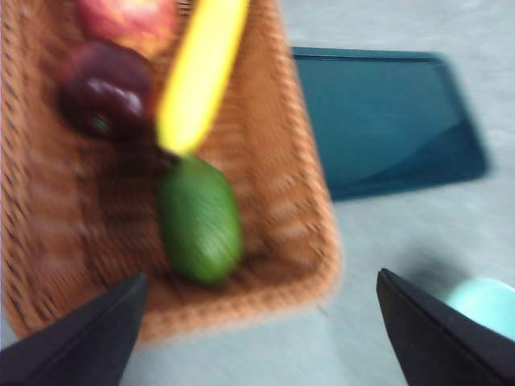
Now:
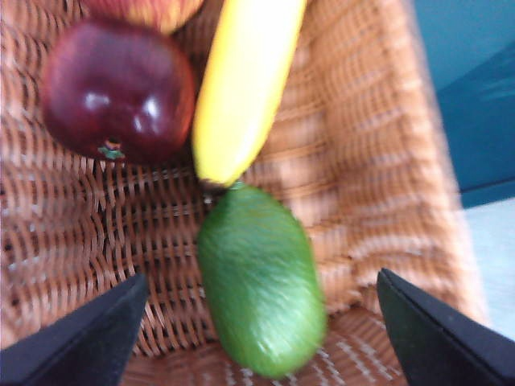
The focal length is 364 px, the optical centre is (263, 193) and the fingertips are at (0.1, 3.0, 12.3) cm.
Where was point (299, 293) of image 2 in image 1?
[226, 224]
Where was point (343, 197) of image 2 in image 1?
[255, 182]
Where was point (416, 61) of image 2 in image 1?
[297, 96]
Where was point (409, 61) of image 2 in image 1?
[293, 94]
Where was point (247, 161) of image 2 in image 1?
[194, 142]
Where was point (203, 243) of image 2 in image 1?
[160, 189]
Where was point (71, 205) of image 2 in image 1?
[60, 164]
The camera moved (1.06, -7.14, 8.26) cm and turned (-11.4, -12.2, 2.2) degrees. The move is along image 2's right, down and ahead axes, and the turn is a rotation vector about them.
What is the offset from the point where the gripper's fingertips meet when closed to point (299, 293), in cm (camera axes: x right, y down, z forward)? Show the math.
Same point in image 1: (226, 224)
Lens distortion: small
Corrected for the turn = (226, 224) rotated by (11.4, 12.2, -2.2) degrees = (304, 151)
Parallax in y = 151 - 293 = -142 px
Pixels from centre = 151 - 193 = -42 px
Depth = (focal length * move down - pixels from centre * move ahead) / parallax = (364 * (-7.14) - (-42) * 8.26) / (-142) = (-2598.96 - (-346.92)) / (-142) = -2252.04 / (-142) = 15.9 cm
Right of the camera = (x - centre x) * depth / focal length = (299 - 263) * 15.9 / 364 = 1.6 cm
Down from the camera = (y - centre y) * depth / focal length = (293 - 193) * 15.9 / 364 = 4.4 cm
From the fingertips = (right, down, depth) - fingertips = (1.6, 4.4, 15.9) - (0.1, 3.0, 12.3) = (1.5, 1.4, 3.6) cm
Between the fingers? no
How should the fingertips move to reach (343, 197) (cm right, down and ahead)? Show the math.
Same point in image 1: (255, 182)
Lens distortion: small
Corrected for the turn = (255, 182) rotated by (11.4, 12.2, -2.2) degrees = (333, 106)
Parallax in y = 106 - 197 = -91 px
Pixels from centre = 106 - 193 = -87 px
Depth = (focal length * move down - pixels from centre * move ahead) / parallax = (364 * (-7.14) - (-87) * 8.26) / (-91) = (-2598.96 - (-718.62)) / (-91) = -1880.34 / (-91) = 20.7 cm
Right of the camera = (x - centre x) * depth / focal length = (343 - 263) * 20.7 / 364 = 4.5 cm
Down from the camera = (y - centre y) * depth / focal length = (197 - 193) * 20.7 / 364 = 0.2 cm
From the fingertips = (right, down, depth) - fingertips = (4.5, 0.2, 20.7) - (0.1, 3.0, 12.3) = (4.4, -2.8, 8.4) cm
Between the fingers? no
